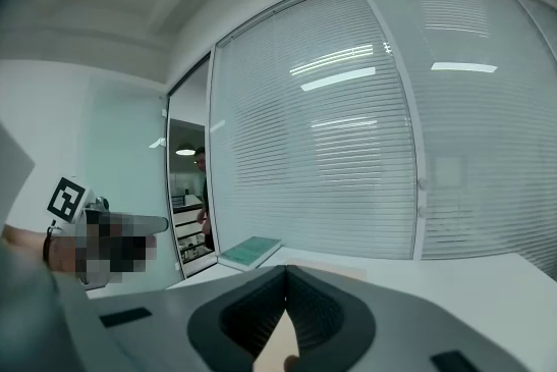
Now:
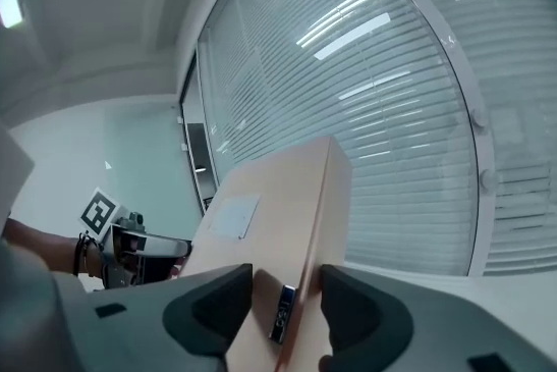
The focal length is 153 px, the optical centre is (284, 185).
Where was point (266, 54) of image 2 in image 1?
[297, 97]
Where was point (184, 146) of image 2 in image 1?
[163, 141]
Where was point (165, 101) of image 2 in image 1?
[152, 88]
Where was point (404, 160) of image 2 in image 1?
[379, 195]
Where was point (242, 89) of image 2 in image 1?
[265, 114]
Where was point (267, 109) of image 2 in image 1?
[288, 140]
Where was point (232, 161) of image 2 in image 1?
[237, 171]
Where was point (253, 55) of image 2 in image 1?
[283, 91]
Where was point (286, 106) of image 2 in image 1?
[307, 144]
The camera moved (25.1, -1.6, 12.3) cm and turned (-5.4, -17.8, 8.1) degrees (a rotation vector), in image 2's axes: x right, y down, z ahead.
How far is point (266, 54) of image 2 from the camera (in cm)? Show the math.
In image 1: (297, 97)
Lens distortion: too large to triangulate
Depth: about 44.9 cm
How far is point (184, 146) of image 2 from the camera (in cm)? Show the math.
In image 1: (163, 141)
Lens distortion: too large to triangulate
Depth: about 158.7 cm
